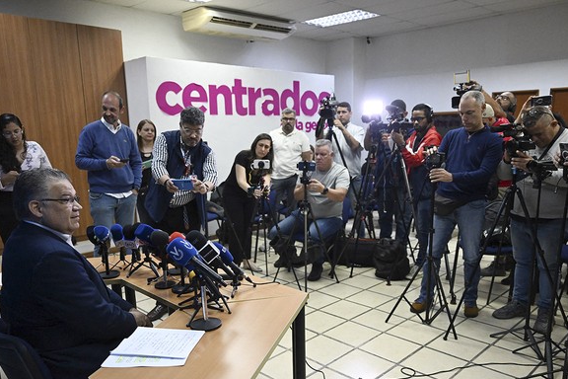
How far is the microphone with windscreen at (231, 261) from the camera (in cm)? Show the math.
Edges: (213, 241), (254, 285)
True size across the line of sight: about 28.4 cm
Size in the image = sqrt((254 - 213)^2 + (285 - 241)^2) = 60 px
Focal length: about 440 px
Distance = focal length * true size / size in the image = 440 * 28.4 / 60 = 208.3 cm
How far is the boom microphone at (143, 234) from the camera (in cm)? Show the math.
Edges: (134, 230), (150, 237)
True size across the line of sight: about 9.8 cm
Size in the image = sqrt((150 - 134)^2 + (237 - 230)^2) = 17 px
Distance = focal length * true size / size in the image = 440 * 9.8 / 17 = 253.6 cm
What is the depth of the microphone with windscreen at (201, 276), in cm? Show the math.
Edges: (181, 234), (209, 331)
True size across the line of sight: about 40.7 cm
Size in the image = sqrt((209 - 181)^2 + (331 - 234)^2) = 101 px
Distance = focal length * true size / size in the image = 440 * 40.7 / 101 = 177.3 cm
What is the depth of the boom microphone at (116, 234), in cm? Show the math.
Edges: (114, 224), (117, 245)
True size across the line of sight: about 12.9 cm
Size in the image = sqrt((117 - 114)^2 + (245 - 224)^2) = 21 px
Distance = focal length * true size / size in the image = 440 * 12.9 / 21 = 270.3 cm
